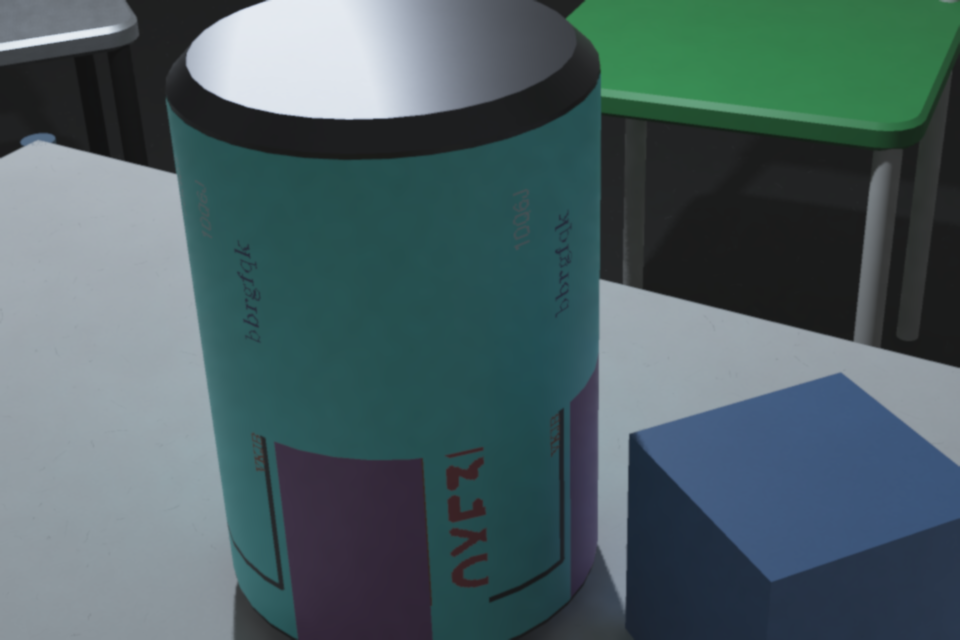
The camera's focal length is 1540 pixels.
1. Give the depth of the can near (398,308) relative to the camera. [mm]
Roughly 244 mm.
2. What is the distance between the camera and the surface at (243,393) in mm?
Depth: 265 mm.
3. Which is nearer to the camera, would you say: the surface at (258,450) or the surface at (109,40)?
The closer one is the surface at (258,450).
